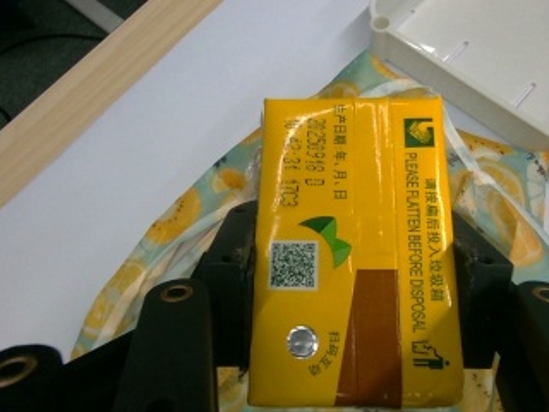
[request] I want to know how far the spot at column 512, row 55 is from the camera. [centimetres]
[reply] 28.4 cm
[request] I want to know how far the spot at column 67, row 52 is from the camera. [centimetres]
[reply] 125.8 cm
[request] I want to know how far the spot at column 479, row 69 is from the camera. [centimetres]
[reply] 28.5 cm
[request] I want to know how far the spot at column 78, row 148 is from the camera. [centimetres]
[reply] 32.4 cm
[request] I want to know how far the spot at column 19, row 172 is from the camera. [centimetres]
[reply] 35.1 cm
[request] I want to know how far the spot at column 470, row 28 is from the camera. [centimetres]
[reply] 29.9 cm
